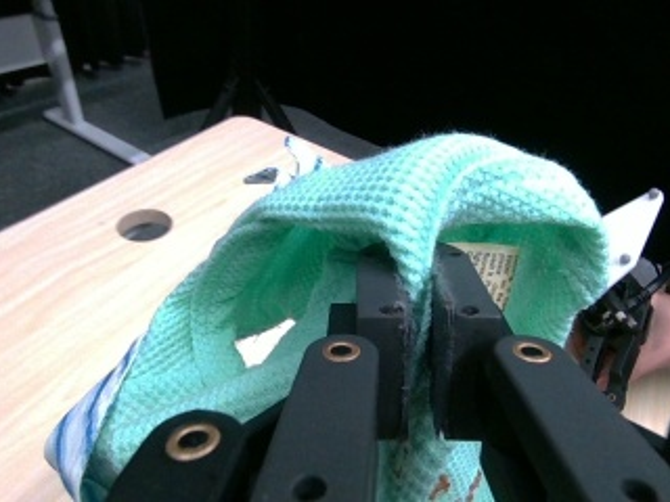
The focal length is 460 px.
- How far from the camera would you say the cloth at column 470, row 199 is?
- 10.1cm
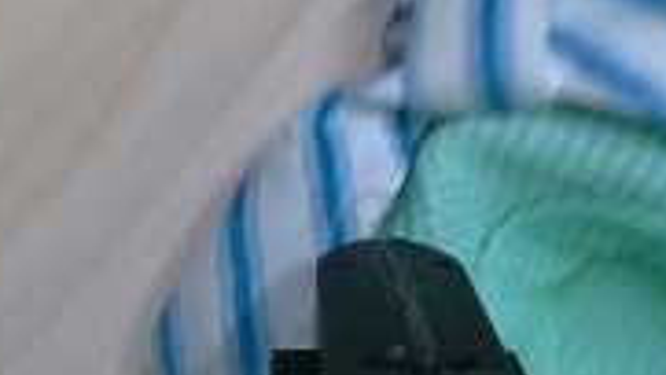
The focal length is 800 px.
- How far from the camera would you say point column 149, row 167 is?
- 13.2cm
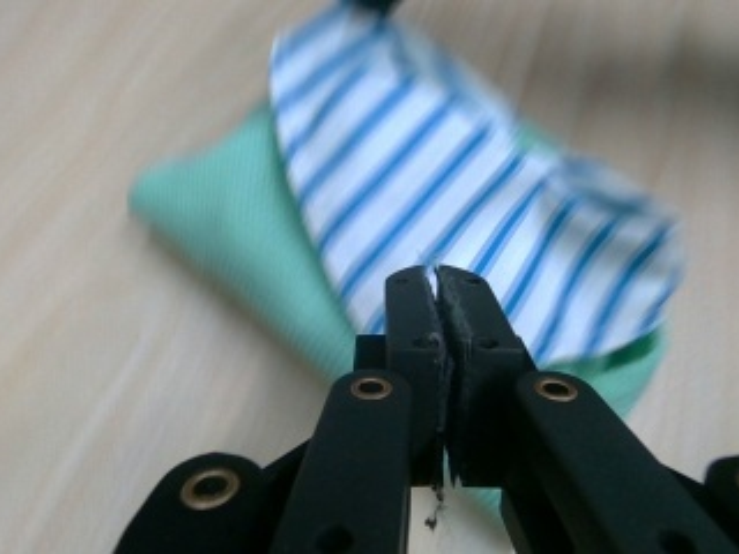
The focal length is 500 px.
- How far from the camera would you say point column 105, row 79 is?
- 21.5cm
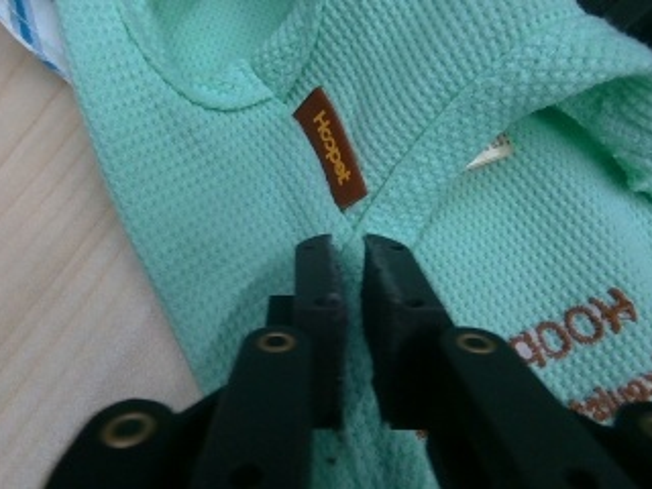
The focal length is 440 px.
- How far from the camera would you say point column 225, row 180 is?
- 10.2cm
